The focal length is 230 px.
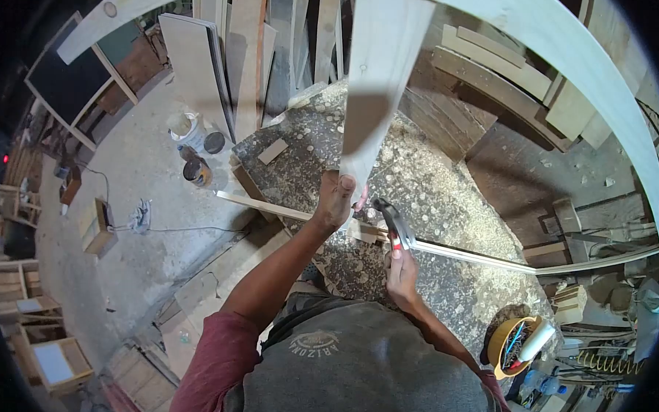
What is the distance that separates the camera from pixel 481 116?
69.9cm

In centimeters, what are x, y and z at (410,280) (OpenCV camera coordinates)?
(14.9, 13.7, 38.6)

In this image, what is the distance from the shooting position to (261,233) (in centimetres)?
134.2

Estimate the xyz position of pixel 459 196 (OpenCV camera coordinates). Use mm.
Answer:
(437, -35, 682)

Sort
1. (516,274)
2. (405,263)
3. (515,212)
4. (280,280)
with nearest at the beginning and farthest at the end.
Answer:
(280,280) → (405,263) → (516,274) → (515,212)

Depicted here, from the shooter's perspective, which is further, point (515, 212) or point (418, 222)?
point (515, 212)

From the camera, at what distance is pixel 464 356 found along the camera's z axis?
1.020 ft

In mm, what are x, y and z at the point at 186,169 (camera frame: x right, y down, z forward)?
(-773, -199, 1049)

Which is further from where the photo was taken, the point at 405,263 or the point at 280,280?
the point at 405,263

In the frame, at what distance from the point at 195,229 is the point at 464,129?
1437 mm

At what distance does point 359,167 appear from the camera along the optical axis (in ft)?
0.79

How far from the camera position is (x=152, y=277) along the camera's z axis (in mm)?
979

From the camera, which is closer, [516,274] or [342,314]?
[342,314]

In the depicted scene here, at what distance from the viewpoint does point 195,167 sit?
1086 mm

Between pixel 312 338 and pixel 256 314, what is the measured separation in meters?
0.12

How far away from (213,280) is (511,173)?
1739 mm

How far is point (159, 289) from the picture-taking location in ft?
3.12

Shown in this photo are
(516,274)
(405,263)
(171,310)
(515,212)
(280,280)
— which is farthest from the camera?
(171,310)

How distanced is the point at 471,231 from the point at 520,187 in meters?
0.42

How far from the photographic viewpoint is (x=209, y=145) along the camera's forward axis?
47.05 inches

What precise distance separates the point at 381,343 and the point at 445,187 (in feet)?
1.97

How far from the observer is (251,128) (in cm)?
93.4

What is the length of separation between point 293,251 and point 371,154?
0.636 feet
